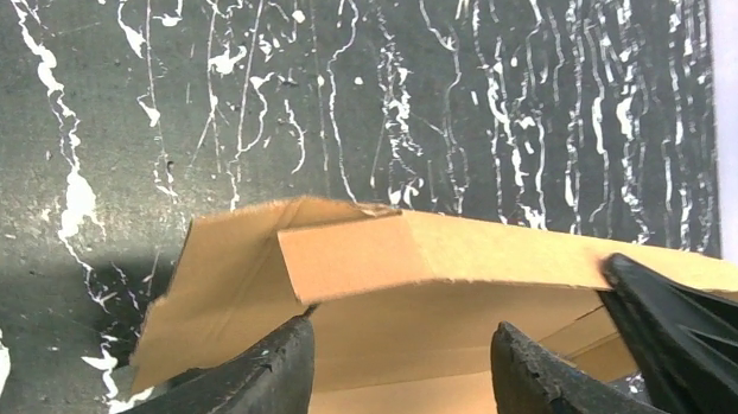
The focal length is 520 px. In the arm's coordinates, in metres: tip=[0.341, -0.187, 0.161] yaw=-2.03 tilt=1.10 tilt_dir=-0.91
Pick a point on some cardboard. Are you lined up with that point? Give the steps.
Cardboard: pixel (415, 278)
Spot straight below the gripper: (218, 316)
Offset right in the picture ≈ -0.002 m
Offset up in the picture ≈ 0.016 m
Picture right, in the arm's axes = (cos(yaw), sin(yaw)) = (cos(-2.03), sin(-2.03)) = (-0.443, -0.896)
Picture up, in the arm's axes = (-sin(yaw), cos(yaw)) = (0.896, -0.443)
Move = offset right × picture right + offset up × picture up = -0.002 × (-0.443, -0.896) + 0.016 × (0.896, -0.443) = (0.015, -0.005) m
Target = tip + move = (0.341, -0.187) + (0.015, -0.005) = (0.356, -0.192) m
Distance to move = √(0.015² + (-0.005)²) = 0.016 m
Lined up (within 0.02 m)? 0.016 < 0.02, so yes
